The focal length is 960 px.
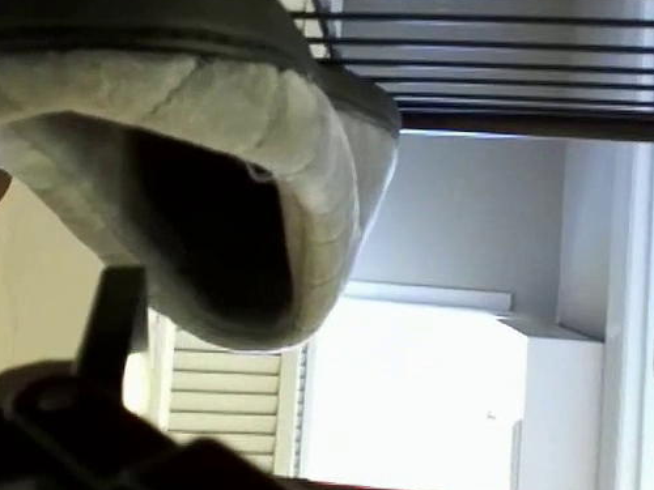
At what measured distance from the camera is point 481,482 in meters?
2.550

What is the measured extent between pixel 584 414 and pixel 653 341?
10.45 inches

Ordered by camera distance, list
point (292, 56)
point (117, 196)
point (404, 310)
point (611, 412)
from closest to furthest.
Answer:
point (292, 56)
point (117, 196)
point (611, 412)
point (404, 310)

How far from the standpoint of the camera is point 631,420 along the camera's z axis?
85.70 inches

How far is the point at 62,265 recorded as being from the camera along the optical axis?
1.206m

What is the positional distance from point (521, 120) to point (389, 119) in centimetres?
10.0

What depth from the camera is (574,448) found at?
2337 mm

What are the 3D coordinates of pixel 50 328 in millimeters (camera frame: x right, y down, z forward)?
(-354, 107, 1207)

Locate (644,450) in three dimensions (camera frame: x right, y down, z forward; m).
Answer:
(0.668, 0.434, 2.167)

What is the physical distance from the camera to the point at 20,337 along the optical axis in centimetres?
120.8

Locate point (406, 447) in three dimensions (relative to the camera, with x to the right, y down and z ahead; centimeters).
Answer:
(19.8, 52.3, 256.8)

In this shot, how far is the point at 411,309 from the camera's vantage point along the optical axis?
2601mm

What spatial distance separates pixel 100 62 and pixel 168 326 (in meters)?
1.321

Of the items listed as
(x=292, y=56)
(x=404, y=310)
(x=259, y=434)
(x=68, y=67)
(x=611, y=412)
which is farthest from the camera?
(x=404, y=310)

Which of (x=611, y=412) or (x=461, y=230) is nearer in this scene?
(x=611, y=412)

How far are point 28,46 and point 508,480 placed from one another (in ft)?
7.865

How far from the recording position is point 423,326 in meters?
2.582

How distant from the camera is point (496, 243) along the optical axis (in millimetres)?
2820

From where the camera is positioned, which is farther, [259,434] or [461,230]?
[461,230]

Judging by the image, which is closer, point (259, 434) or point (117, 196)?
point (117, 196)

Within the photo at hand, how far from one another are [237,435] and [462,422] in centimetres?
112.4

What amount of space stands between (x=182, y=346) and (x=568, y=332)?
129.5cm

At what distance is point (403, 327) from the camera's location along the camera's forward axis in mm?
2589
